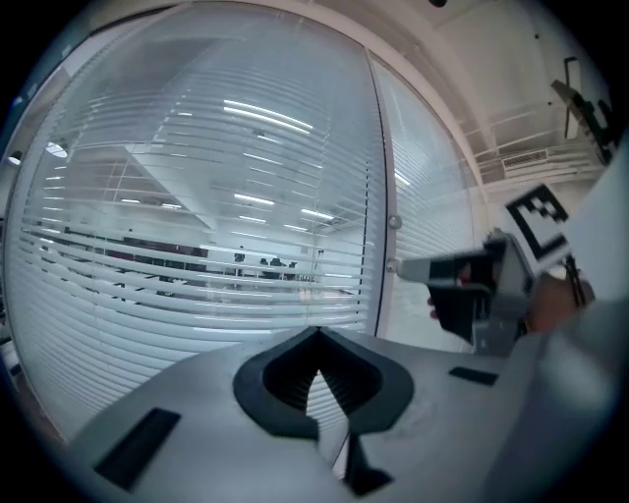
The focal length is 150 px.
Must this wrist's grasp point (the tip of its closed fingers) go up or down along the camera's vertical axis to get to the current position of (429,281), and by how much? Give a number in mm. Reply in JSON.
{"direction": "up", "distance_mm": 25}

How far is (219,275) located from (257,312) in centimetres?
8.0

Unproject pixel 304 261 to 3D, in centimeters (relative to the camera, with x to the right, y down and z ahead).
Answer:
(-2.0, 1.6, 24.8)

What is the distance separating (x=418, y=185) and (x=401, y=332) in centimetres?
48.2

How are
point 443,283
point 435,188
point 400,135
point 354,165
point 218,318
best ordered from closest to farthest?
1. point 443,283
2. point 218,318
3. point 354,165
4. point 400,135
5. point 435,188

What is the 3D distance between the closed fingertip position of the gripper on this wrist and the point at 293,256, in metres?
0.143

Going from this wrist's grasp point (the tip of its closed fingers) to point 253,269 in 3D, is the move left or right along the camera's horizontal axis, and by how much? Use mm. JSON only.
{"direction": "left", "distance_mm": 102}

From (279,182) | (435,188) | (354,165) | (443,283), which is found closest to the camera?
(443,283)

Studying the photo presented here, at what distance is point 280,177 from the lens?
0.235m

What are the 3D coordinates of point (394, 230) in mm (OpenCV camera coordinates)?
(179, -50, 313)

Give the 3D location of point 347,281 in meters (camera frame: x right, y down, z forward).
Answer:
(0.061, 0.057, 0.281)

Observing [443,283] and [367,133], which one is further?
[367,133]

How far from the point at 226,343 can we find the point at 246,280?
106 mm

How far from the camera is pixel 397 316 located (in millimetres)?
345

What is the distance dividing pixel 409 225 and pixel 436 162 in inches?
21.75

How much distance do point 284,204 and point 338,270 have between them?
6.02 inches

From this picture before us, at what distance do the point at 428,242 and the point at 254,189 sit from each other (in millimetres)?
533

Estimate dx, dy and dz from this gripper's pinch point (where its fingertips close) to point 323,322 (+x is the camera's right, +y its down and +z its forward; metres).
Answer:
(0.006, 0.076, 0.147)

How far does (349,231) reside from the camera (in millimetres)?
290

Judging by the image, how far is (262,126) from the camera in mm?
219

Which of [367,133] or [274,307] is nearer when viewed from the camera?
[274,307]

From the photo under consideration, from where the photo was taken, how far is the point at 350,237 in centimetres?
29.0

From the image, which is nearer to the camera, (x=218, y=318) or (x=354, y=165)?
(x=218, y=318)

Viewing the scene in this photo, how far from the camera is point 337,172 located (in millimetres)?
285

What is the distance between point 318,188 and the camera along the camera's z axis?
265mm

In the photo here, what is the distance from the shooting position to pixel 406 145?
425 millimetres

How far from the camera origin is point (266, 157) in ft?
0.736
